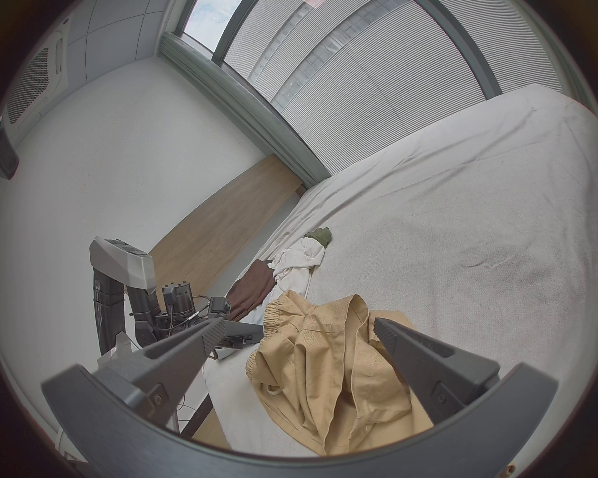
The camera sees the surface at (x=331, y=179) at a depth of 115.8 cm.
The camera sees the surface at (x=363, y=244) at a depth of 38.5 cm.
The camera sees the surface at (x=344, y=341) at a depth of 16.2 cm.
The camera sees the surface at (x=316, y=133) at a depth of 115.1 cm.
